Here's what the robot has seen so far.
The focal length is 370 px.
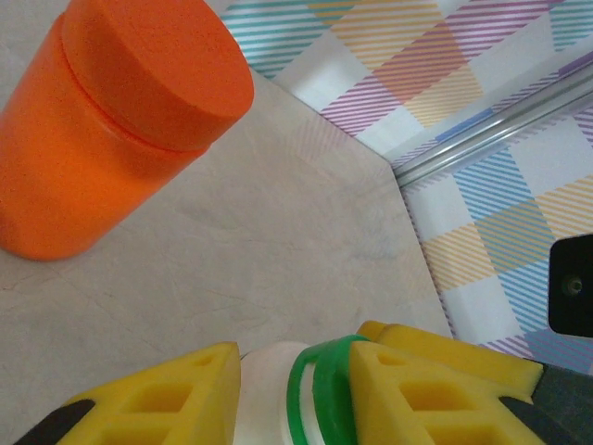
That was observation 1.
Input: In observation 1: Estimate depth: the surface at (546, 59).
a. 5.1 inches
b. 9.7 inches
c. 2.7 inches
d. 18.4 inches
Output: d.
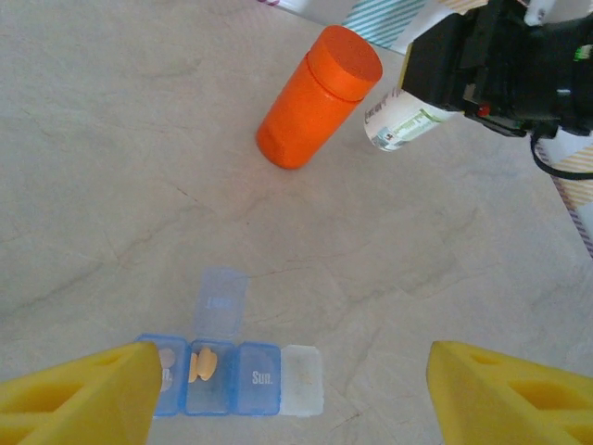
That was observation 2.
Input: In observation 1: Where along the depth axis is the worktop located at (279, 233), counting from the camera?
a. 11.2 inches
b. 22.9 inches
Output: a.
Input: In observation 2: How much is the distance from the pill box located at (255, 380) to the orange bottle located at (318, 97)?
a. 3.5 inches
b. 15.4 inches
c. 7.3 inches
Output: c.
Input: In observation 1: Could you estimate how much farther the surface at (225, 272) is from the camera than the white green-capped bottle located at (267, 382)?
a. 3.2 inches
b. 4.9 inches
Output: b.
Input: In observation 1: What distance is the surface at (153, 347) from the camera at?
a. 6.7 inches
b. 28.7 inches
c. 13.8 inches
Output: a.
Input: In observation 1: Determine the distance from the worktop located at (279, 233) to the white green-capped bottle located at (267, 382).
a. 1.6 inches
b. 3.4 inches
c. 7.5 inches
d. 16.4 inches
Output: c.
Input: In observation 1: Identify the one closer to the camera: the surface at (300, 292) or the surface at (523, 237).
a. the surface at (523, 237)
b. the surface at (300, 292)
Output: b.
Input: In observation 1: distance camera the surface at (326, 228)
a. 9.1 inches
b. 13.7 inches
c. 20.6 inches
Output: b.
